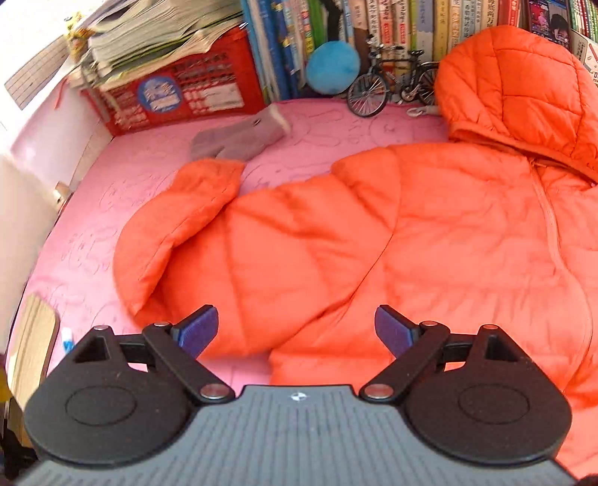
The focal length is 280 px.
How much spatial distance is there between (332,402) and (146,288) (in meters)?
0.179

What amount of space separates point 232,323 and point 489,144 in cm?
30.6

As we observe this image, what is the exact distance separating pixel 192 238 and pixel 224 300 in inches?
2.73

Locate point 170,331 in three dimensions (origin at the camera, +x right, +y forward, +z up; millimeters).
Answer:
(-49, 97, -35)

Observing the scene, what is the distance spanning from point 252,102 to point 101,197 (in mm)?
283

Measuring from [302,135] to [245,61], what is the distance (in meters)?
0.136

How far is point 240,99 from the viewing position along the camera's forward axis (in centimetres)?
37.1

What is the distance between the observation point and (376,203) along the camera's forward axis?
0.725ft

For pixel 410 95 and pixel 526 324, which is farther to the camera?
pixel 410 95

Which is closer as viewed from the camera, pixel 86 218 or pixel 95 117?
pixel 86 218

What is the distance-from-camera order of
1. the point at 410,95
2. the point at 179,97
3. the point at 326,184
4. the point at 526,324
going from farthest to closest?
the point at 179,97
the point at 410,95
the point at 326,184
the point at 526,324

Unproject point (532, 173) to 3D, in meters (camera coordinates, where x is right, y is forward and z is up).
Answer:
(0.248, 0.210, 0.072)

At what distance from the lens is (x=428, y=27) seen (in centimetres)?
26.8

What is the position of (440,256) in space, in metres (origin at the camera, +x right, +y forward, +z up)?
(0.106, 0.189, -0.011)

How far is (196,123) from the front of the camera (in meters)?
0.408

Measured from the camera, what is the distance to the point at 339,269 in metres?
0.195

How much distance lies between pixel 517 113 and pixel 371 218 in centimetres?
22.3

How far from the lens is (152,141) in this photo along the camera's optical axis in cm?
41.4

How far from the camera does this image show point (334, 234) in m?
0.208

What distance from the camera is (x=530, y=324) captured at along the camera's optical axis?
0.489 ft

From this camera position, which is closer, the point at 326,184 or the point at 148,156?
the point at 326,184

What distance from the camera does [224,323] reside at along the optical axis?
0.633 feet

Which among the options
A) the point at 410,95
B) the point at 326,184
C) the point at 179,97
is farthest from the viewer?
the point at 179,97
